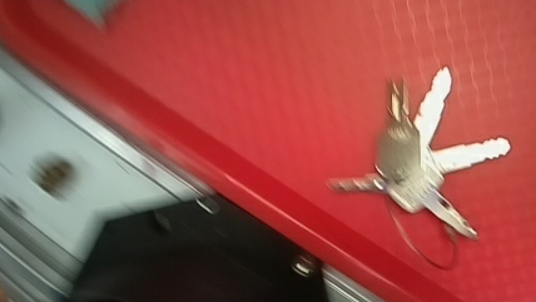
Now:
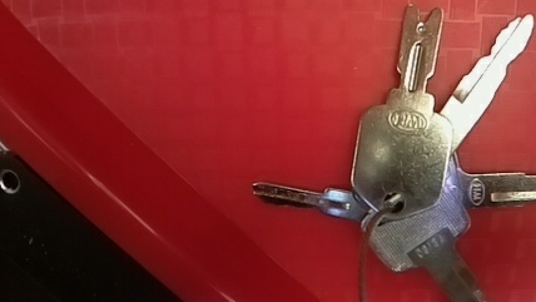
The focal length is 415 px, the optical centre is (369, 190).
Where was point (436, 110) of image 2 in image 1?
[412, 127]
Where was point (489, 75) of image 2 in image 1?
[434, 101]
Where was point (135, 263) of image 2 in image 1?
[277, 235]
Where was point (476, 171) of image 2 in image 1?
[440, 152]
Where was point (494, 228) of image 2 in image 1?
[460, 182]
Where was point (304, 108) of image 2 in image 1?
[347, 140]
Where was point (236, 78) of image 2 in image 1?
[311, 133]
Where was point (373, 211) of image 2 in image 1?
[392, 183]
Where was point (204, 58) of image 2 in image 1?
[295, 127]
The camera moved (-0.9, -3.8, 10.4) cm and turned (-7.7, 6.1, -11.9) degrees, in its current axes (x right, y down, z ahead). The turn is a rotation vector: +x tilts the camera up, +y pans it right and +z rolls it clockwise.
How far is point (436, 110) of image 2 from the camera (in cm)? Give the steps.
Match in image 1: (412, 127)
Lens distortion: small
Corrected for the turn = (412, 127) rotated by (7.7, -6.1, 11.9) degrees = (387, 75)
Shift in x = 387 - 436 = -49 px
Pixels from centre = 387 - 369 = 18 px
Depth = (focal length * move right - pixels from centre * move ahead) / shift = (415 * (-0.9) - 18 * 10.4) / (-49) = (-373.5 - 187.2) / (-49) = -560.7 / (-49) = 11.4 cm
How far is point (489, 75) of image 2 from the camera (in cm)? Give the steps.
Match in image 1: (434, 101)
Lens distortion: small
Corrected for the turn = (434, 101) rotated by (7.7, -6.1, 11.9) degrees = (414, 54)
Shift in x = 414 - 489 = -75 px
Pixels from centre = 414 - 369 = 45 px
Depth = (focal length * move right - pixels from centre * move ahead) / shift = (415 * (-0.9) - 45 * 10.4) / (-75) = (-373.5 - 468) / (-75) = -841.5 / (-75) = 11.2 cm
